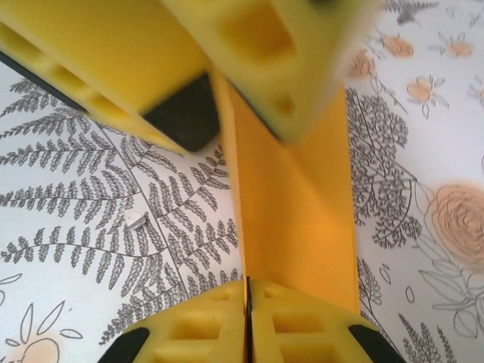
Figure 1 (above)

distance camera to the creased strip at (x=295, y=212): 112 mm.
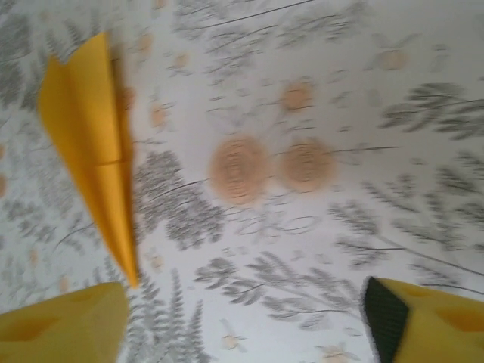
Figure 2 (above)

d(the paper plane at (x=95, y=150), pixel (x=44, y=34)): 164 mm.
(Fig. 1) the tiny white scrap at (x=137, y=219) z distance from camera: 109 mm.
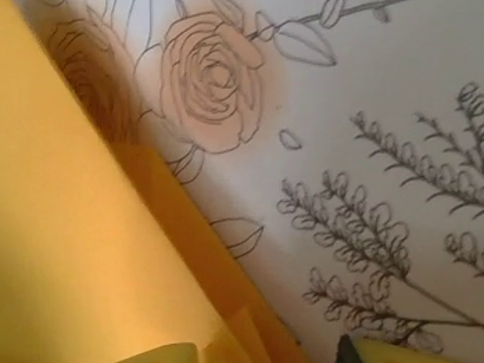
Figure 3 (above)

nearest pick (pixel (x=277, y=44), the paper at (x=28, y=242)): Pixel (x=277, y=44).
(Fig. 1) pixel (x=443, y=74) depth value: 172 mm.
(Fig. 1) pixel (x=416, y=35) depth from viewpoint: 189 mm.
